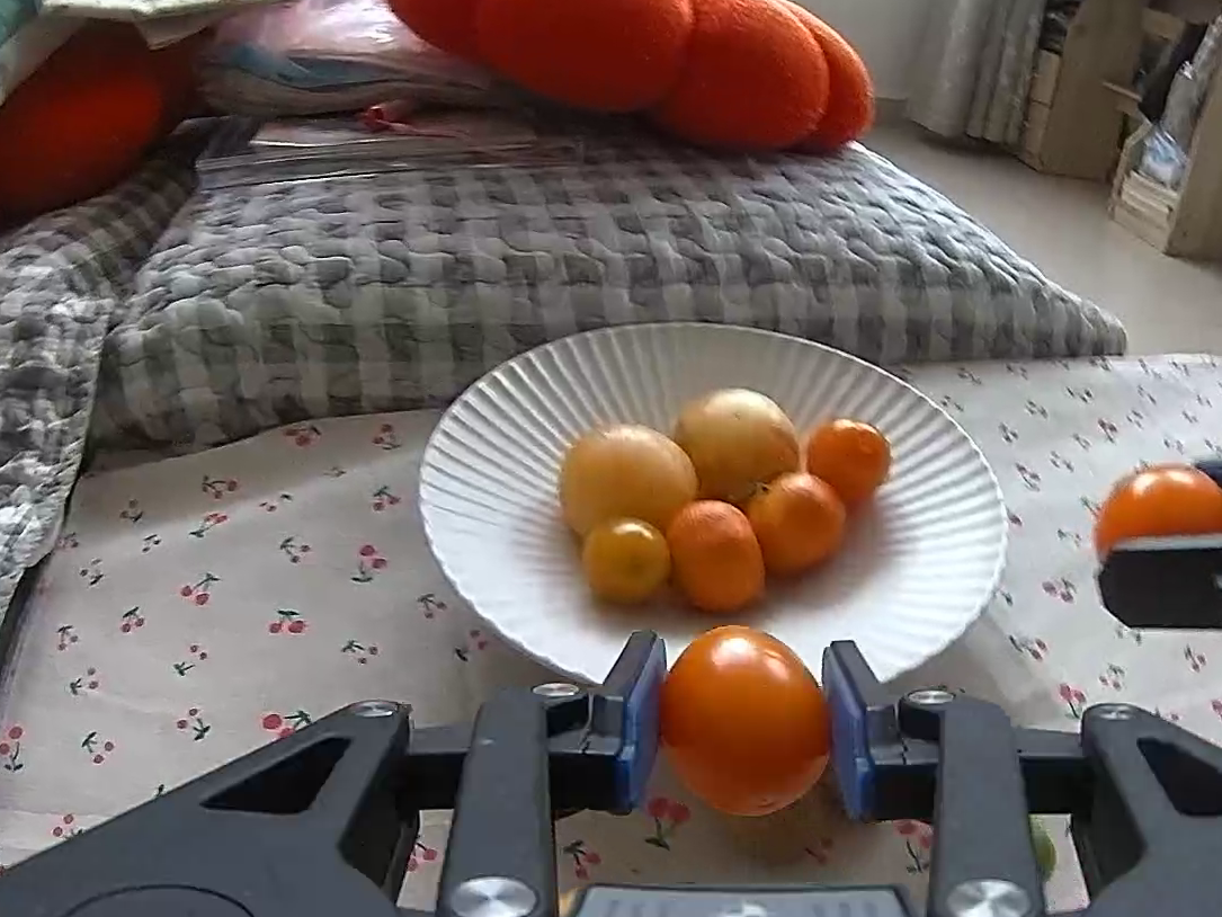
Would a gripper nudging the cherry-print cloth at (232, 595) straight to the image's vertical midline push it left or right?
Right
After a quarter turn to the right, which edge would the white ribbed plate at (913, 575) be closer to, the bottom or top?
Bottom
